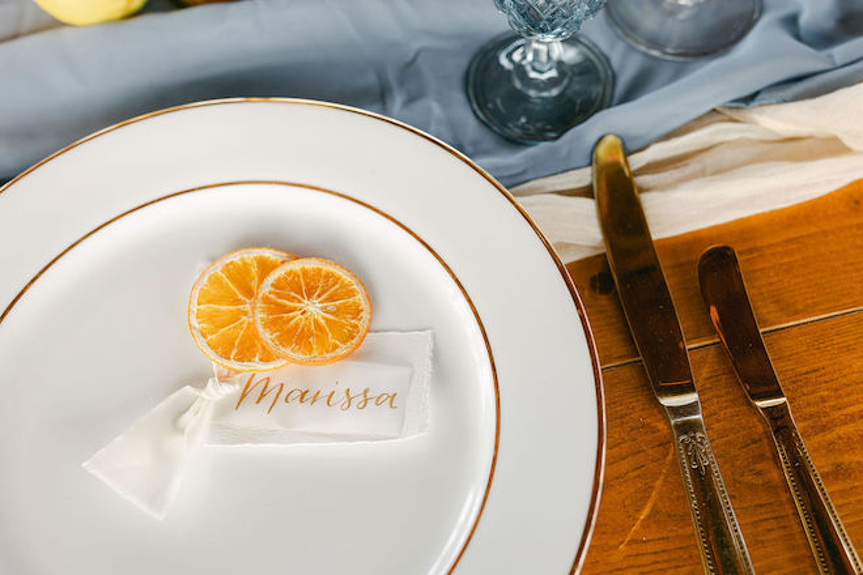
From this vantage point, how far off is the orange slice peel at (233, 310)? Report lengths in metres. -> Approximately 0.400 m
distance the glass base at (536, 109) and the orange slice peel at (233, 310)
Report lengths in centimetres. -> Approximately 18.9 cm
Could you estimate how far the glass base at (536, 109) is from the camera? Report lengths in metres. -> Approximately 0.489 m
